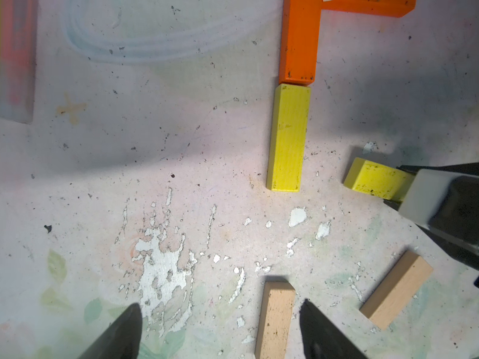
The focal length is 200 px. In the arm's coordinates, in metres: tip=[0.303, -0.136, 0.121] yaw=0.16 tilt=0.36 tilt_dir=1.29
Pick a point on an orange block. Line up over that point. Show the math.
Orange block: at (306, 25)
Spot straight below the gripper: (203, 227)
Offset right in the picture ≈ 0.087 m
Offset up in the picture ≈ 0.168 m
Picture right, in the arm's axes = (cos(yaw), sin(yaw)) = (cos(0.16), sin(0.16)) = (0.987, 0.159)
Picture up, in the arm's axes = (-sin(yaw), cos(yaw)) = (-0.159, 0.987)
Move = offset right · picture right + offset up · picture up = 0.087 · (0.987, 0.159) + 0.168 · (-0.159, 0.987) = (0.059, 0.180) m
Goal = tip + move = (0.303, -0.136) + (0.059, 0.180) = (0.362, 0.044) m
Distance to move = √(0.059² + 0.180²) = 0.189 m
Lined up to begin with (within 0.02 m)? 0.189 ≥ 0.02, so no
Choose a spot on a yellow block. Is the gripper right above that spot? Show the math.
Yellow block: at (292, 95)
Spot straight below the gripper: (203, 227)
Offset right in the picture ≈ 0.077 m
Offset up in the picture ≈ 0.115 m
Picture right, in the arm's axes = (cos(yaw), sin(yaw)) = (cos(0.16), sin(0.16)) = (0.987, 0.159)
Picture up, in the arm's axes = (-sin(yaw), cos(yaw)) = (-0.159, 0.987)
Move = offset right · picture right + offset up · picture up = 0.077 · (0.987, 0.159) + 0.115 · (-0.159, 0.987) = (0.058, 0.126) m
Goal = tip + move = (0.303, -0.136) + (0.058, 0.126) = (0.361, -0.010) m
Distance to move = √(0.058² + 0.126²) = 0.139 m
Lined up (within 0.02 m)? 0.139 ≥ 0.02, so no
